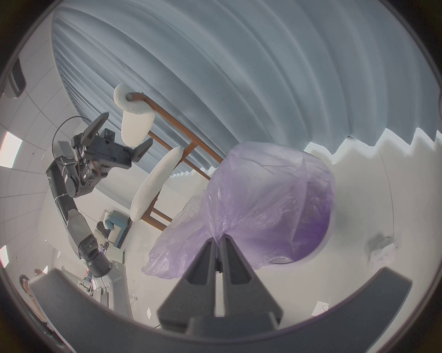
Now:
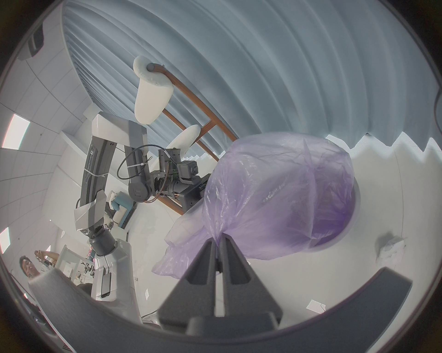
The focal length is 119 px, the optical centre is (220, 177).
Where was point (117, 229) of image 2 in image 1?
[113, 249]
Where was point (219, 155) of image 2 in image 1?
[207, 170]
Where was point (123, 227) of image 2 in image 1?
[119, 246]
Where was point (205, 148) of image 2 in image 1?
[191, 166]
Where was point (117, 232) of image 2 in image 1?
[113, 251]
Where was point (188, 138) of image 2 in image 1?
[172, 160]
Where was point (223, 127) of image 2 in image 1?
[205, 147]
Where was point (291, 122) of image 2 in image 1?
[271, 135]
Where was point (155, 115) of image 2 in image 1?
[141, 137]
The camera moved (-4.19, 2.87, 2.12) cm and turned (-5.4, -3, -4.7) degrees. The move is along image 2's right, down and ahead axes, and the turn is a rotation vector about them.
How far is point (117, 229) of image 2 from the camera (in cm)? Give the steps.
In image 1: (113, 249)
Lens distortion: too large to triangulate
Depth by eye ≈ 208.0 cm
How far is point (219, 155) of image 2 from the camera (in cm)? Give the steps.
In image 1: (207, 170)
Lens distortion: small
Without the rotation = (207, 170) rotated by (5.4, 3, 4.7) degrees = (214, 158)
Disparity in x = 214 - 219 = -5 px, too small to triangulate
Depth by eye ≈ 110.3 cm
